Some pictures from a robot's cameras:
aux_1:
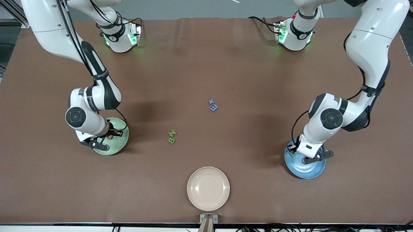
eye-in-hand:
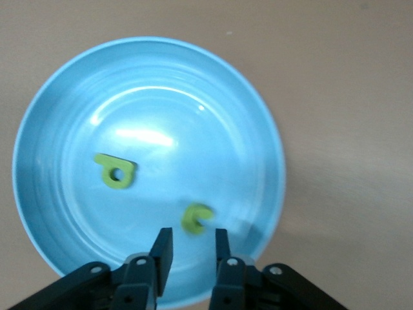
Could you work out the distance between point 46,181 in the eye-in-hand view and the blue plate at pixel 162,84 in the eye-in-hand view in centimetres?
11.6 cm
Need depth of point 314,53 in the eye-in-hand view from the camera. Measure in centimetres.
20.1 cm
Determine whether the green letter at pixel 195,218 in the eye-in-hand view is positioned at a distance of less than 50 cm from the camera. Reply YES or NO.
YES
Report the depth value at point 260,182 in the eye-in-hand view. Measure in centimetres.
19.0 cm
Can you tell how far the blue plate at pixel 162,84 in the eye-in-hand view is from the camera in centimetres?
19.1 cm
